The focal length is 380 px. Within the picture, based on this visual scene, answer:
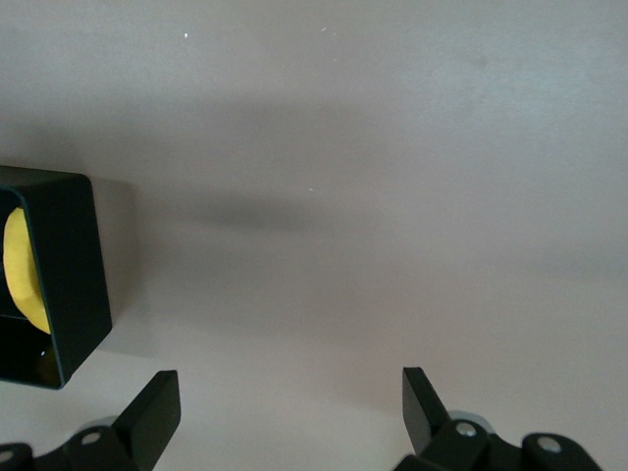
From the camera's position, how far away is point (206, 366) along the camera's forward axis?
521 mm

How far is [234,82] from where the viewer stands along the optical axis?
1.266ft

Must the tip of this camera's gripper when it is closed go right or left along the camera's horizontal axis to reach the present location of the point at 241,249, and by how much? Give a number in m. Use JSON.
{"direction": "left", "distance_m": 0.077}

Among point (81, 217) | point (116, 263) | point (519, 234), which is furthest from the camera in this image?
point (116, 263)

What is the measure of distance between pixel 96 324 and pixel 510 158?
52.3 cm

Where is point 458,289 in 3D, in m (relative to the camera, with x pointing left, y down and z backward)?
(-0.159, 0.059, -0.423)

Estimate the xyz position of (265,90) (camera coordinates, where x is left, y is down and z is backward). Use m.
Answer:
(0.052, -0.148, -0.383)

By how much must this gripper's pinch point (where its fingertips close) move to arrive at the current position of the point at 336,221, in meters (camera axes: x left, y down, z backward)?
(-0.032, -0.077, -0.255)

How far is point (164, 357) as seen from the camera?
52.9 centimetres

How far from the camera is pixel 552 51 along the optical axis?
0.332 metres

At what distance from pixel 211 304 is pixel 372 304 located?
203 millimetres

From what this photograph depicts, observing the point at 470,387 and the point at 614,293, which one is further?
the point at 470,387

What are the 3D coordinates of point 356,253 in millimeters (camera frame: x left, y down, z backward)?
(-45, 19, -428)

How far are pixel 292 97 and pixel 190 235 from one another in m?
0.201

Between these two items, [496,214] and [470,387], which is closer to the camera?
[496,214]

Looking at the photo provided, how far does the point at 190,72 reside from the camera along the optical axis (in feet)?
1.276

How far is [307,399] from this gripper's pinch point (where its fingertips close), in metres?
0.383

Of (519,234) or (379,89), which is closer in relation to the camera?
(379,89)

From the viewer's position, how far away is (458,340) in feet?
1.456

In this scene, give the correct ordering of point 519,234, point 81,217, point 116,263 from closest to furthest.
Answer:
point 519,234
point 81,217
point 116,263

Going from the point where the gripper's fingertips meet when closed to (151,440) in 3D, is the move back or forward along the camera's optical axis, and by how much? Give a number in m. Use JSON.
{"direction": "back", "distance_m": 0.039}

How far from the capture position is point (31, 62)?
41.3cm

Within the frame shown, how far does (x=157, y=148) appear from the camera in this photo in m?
0.424

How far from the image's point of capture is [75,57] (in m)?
0.403

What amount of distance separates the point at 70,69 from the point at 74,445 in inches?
17.31

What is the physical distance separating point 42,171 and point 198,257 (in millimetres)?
210

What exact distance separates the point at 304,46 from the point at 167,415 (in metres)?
0.338
